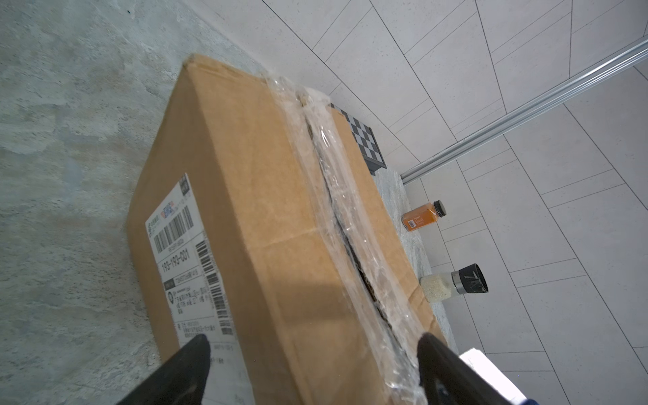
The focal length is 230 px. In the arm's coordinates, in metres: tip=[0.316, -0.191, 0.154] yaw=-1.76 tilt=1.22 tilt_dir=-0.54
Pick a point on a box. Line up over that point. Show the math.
Box: at (235, 259)
Spot straight below the gripper: (311, 346)
Gap right in the picture ≈ -0.039 m
Gap up in the picture ≈ 0.024 m
Picture right, in the arm's axes = (cos(yaw), sin(yaw)) = (cos(-1.76), sin(-1.76)) = (-0.188, -0.982)
Picture up, in the arm's axes = (-sin(yaw), cos(yaw)) = (0.982, -0.188)
Move = gap right · picture right + gap up · picture up = -0.039 · (-0.188, -0.982) + 0.024 · (0.982, -0.188) = (0.031, 0.034) m
Goal = tip + move = (0.316, -0.191) + (0.031, 0.034) = (0.347, -0.157) m
Distance to move = √(0.031² + 0.034²) = 0.046 m
Already lined up (within 0.02 m)? 0.046 ≥ 0.02, so no
